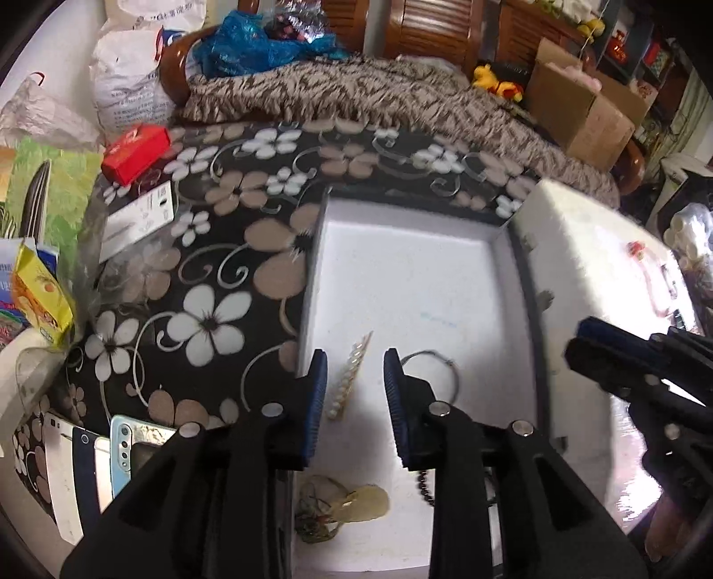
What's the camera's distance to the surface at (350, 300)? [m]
Around 0.208 m

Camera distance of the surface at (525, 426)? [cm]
Around 6.4 cm

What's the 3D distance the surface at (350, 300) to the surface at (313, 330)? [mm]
Around 36 mm

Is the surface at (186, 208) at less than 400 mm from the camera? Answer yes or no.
Yes

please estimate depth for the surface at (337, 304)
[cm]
Around 20.5 cm

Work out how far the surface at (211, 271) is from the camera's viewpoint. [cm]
Around 21.0 cm

